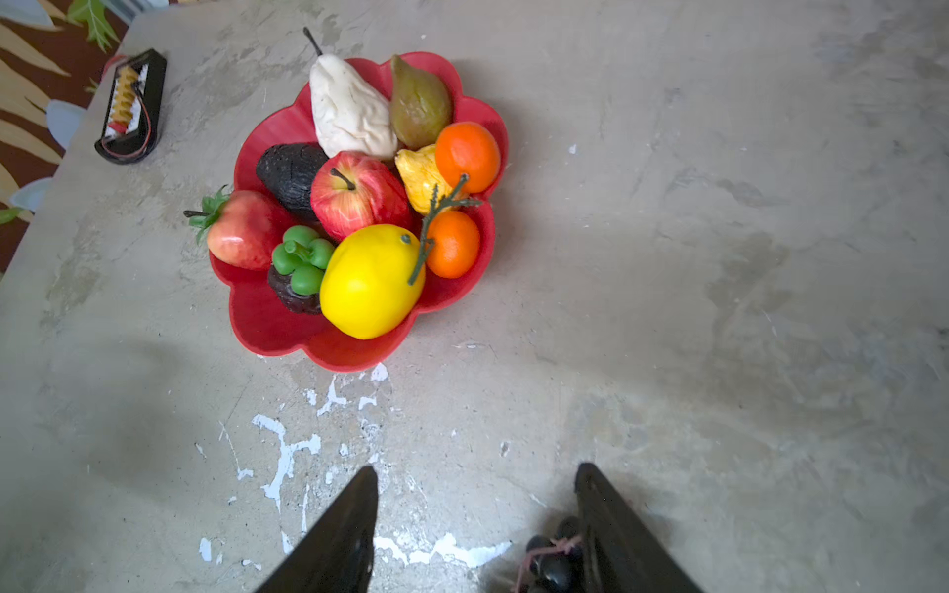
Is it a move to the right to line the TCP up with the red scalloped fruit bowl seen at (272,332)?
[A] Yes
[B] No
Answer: B
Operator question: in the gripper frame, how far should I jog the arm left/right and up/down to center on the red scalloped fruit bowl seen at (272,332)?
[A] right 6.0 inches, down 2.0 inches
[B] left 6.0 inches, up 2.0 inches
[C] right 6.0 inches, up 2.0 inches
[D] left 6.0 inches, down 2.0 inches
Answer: D
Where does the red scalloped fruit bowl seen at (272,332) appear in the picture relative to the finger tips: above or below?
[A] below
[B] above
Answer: B
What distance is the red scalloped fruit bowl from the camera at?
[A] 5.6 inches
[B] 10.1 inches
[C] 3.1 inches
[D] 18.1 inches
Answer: B
